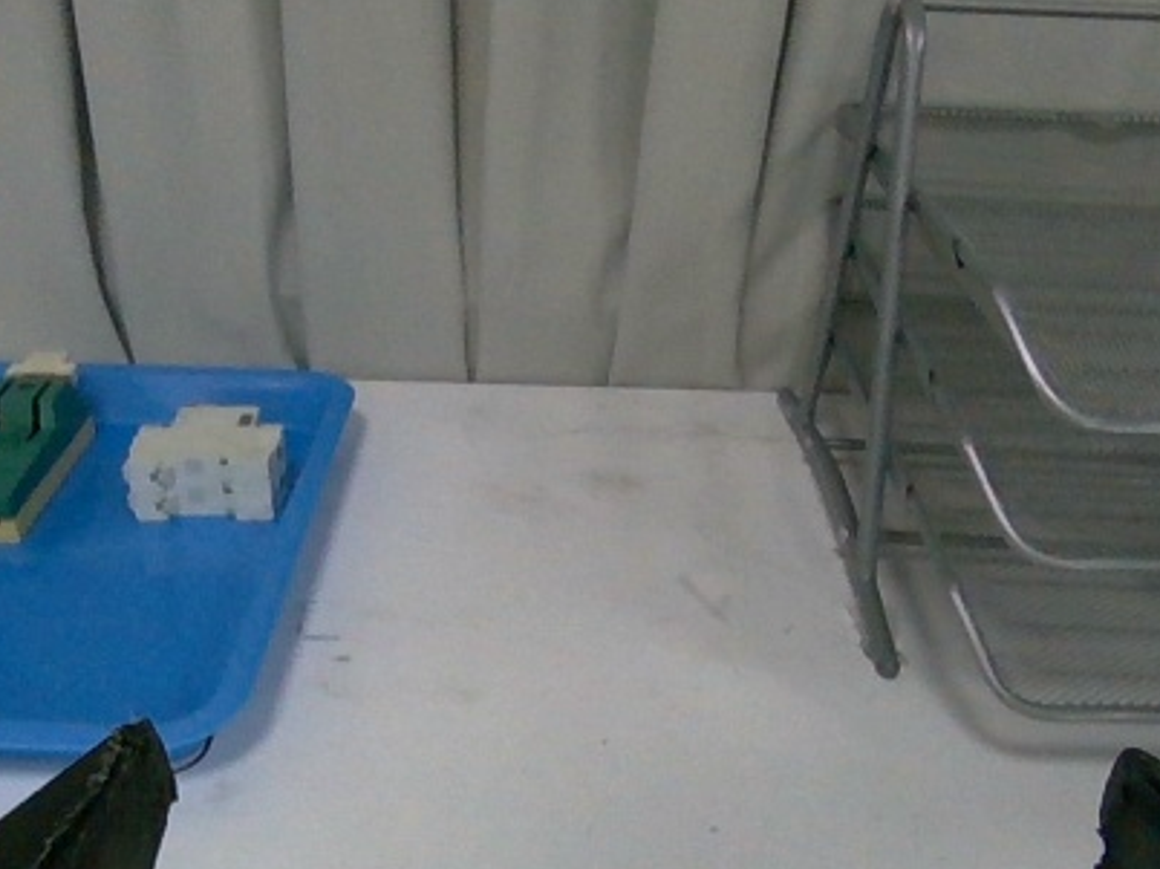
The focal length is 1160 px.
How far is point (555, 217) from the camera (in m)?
0.696
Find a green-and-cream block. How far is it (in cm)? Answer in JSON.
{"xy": [4, 451], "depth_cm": 62.0}
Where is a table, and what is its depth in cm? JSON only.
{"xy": [575, 740], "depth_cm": 48.0}
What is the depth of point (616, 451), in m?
0.694
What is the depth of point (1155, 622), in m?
0.553
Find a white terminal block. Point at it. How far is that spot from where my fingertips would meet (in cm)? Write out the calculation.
Where the fingertips would meet: at (613, 739), depth ≈ 10.2 cm
White terminal block: at (206, 469), depth ≈ 60.4 cm
Forward = object depth - fingertip depth = 60.4 - 10.2 = 50.2 cm
Right of the fingertips ≈ -16.9 cm
Down from the fingertips ≈ -3.6 cm
Total distance = √(forward² + right² + down²) = √(50.2² + (-16.9)² + (-3.6)²) = 53.1 cm
